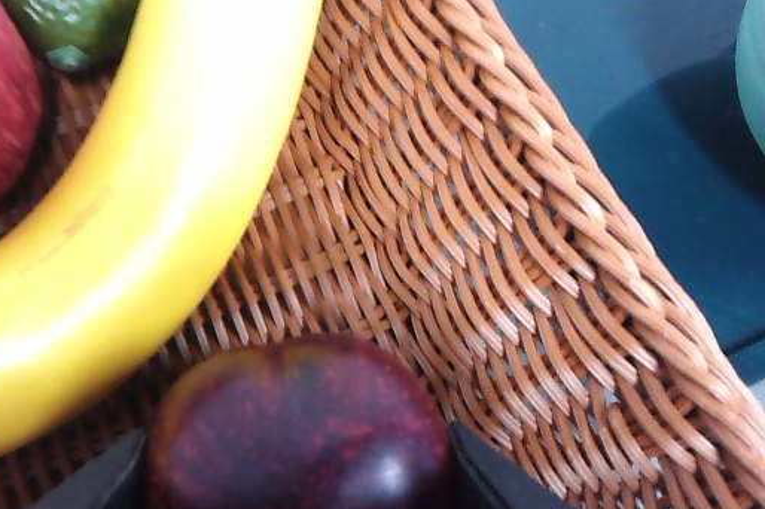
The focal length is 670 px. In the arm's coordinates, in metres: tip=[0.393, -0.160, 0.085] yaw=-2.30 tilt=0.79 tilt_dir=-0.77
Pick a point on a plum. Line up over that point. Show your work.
Plum: at (299, 491)
Going straight down, the gripper lands at: (305, 446)
Gap right in the picture ≈ -0.002 m
Gap up in the picture ≈ -0.011 m
Picture right, in the arm's axes = (cos(yaw), sin(yaw)) = (cos(-2.30), sin(-2.30)) = (-0.666, -0.746)
Picture up, in the arm's axes = (-sin(yaw), cos(yaw)) = (0.746, -0.666)
Move = gap right × picture right + gap up × picture up = -0.002 × (-0.666, -0.746) + (-0.011) × (0.746, -0.666) = (-0.007, 0.009) m
Goal = tip + move = (0.393, -0.160) + (-0.007, 0.009) = (0.386, -0.151) m
Length of the move = √((-0.007)² + 0.009²) = 0.011 m
Lined up already (within 0.02 m)? 0.011 < 0.02, so yes
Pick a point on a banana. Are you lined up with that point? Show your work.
Banana: at (82, 238)
Going straight down, the gripper lands at: (305, 446)
Gap right in the picture ≈ -0.044 m
Gap up in the picture ≈ 0.041 m
Picture right, in the arm's axes = (cos(yaw), sin(yaw)) = (cos(-2.30), sin(-2.30)) = (-0.666, -0.746)
Picture up, in the arm's axes = (-sin(yaw), cos(yaw)) = (0.746, -0.666)
Move = gap right × picture right + gap up × picture up = -0.044 × (-0.666, -0.746) + 0.041 × (0.746, -0.666) = (0.060, 0.006) m
Goal = tip + move = (0.393, -0.160) + (0.060, 0.006) = (0.453, -0.154) m
Length of the move = √(0.060² + 0.006²) = 0.060 m
Lined up (within 0.02 m)? 0.060 ≥ 0.02, so no
